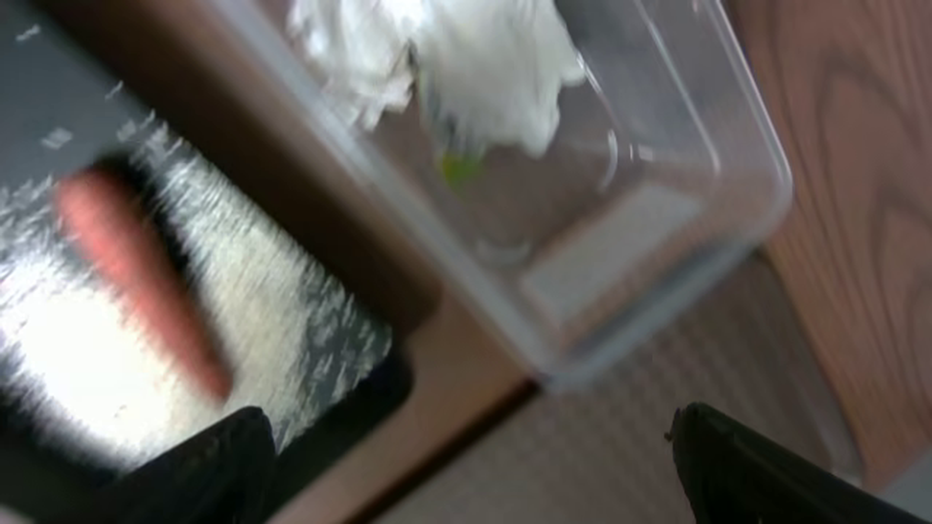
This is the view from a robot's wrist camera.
The carrot at pixel (105, 220) appears at a camera distance of 206 mm.
Centering the tool tip on the carrot at pixel (105, 220) calls for a sideways translation of 159 mm to the left.
